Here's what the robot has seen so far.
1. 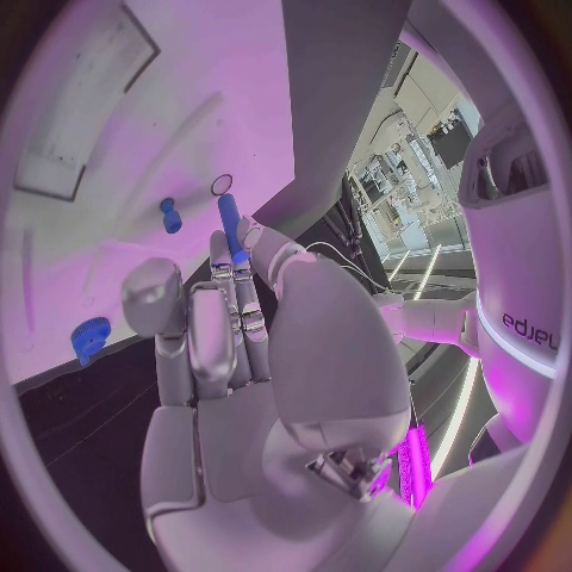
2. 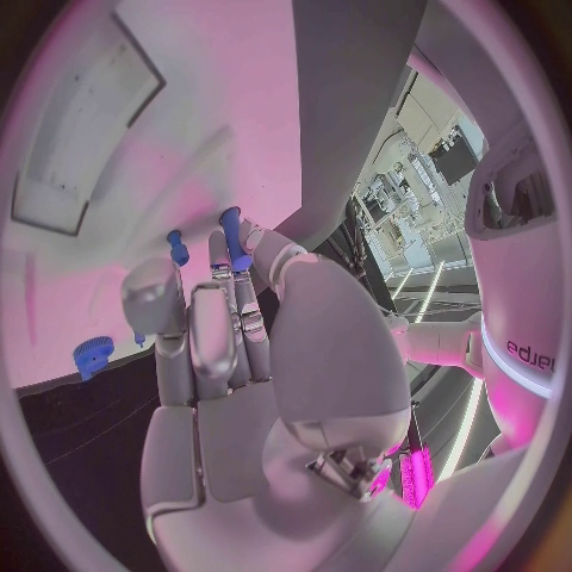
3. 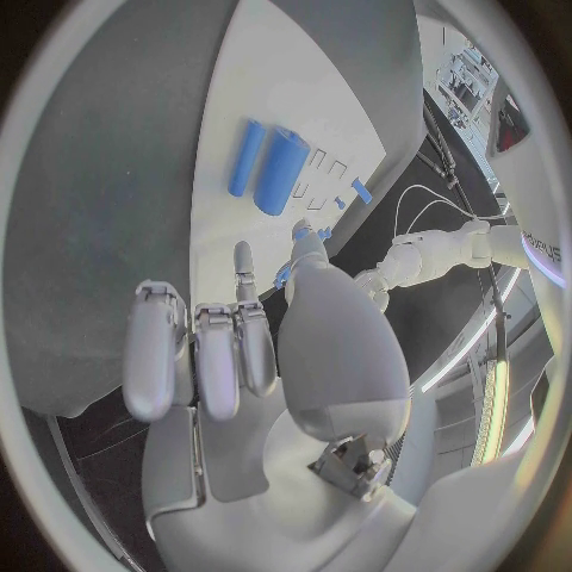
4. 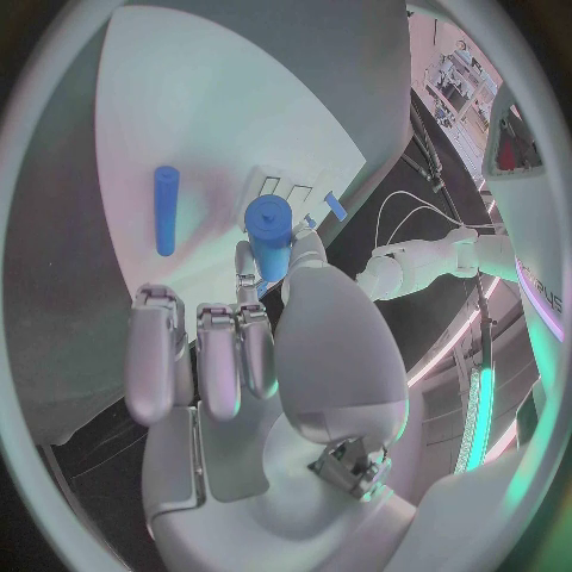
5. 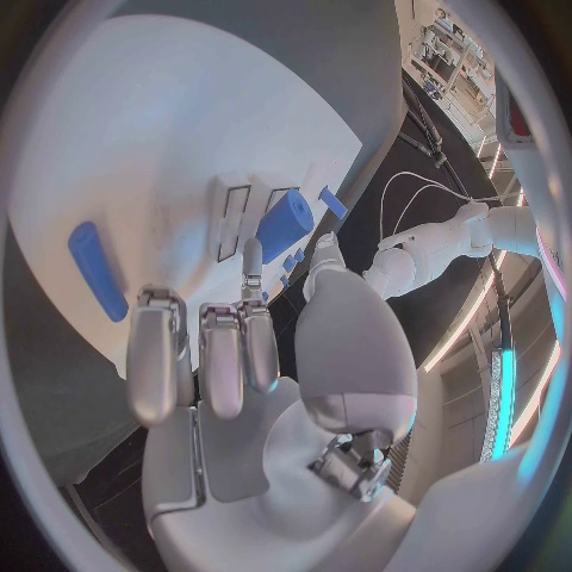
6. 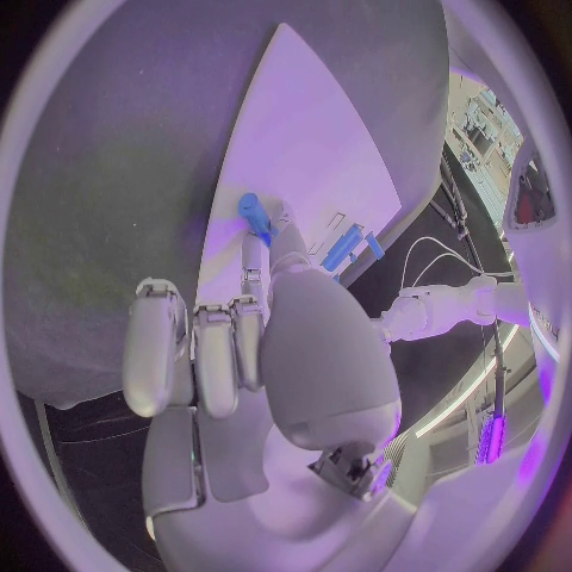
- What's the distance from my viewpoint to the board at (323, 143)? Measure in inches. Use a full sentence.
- The z-distance from the camera to the board at (323, 143) is 3.6 in.
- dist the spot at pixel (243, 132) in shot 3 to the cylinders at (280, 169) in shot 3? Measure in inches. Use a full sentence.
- The cylinders at (280, 169) in shot 3 lies at a distance from the spot at pixel (243, 132) in shot 3 of about 1.4 in.
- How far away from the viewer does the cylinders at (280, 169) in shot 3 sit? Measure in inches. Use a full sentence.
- Looking through the camera, the cylinders at (280, 169) in shot 3 is about 4.5 in away.
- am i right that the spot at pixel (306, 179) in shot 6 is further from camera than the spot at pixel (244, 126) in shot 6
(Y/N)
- Y.
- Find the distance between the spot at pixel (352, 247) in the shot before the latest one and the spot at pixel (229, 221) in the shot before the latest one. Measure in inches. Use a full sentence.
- distance from the spot at pixel (352, 247) in the shot before the latest one to the spot at pixel (229, 221) in the shot before the latest one is roughly 27.8 in
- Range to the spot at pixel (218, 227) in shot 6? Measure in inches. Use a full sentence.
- The spot at pixel (218, 227) in shot 6 has a depth from the camera of 4.0 in.
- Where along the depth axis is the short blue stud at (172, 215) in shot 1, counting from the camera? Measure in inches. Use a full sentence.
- Measured from the camera, the short blue stud at (172, 215) in shot 1 is 3.8 in away.
